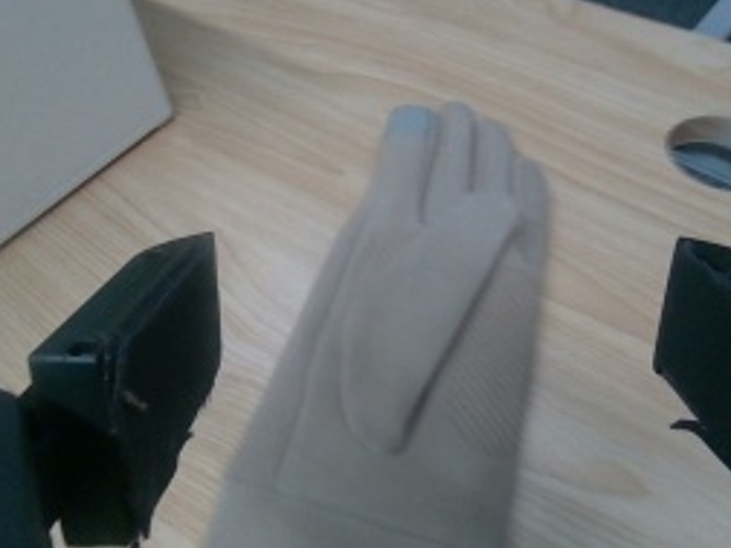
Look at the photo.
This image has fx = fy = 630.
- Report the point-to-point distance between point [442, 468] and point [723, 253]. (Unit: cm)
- approximately 13.0 cm
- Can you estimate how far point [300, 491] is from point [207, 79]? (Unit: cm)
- approximately 23.1 cm
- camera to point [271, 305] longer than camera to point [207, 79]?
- nope
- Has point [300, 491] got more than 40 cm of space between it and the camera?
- nope
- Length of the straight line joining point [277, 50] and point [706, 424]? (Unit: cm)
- approximately 31.8 cm
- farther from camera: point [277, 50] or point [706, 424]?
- point [277, 50]
